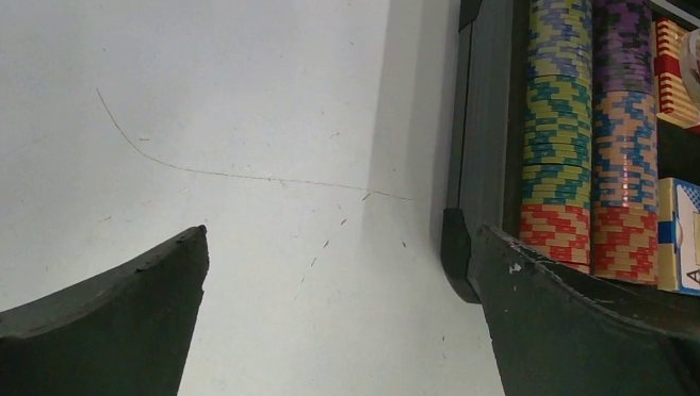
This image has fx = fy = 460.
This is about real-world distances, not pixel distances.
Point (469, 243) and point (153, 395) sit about 167 mm from each other.
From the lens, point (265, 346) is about 218 mm away.
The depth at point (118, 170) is 200 mm.
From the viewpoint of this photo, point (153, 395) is 108 mm away.
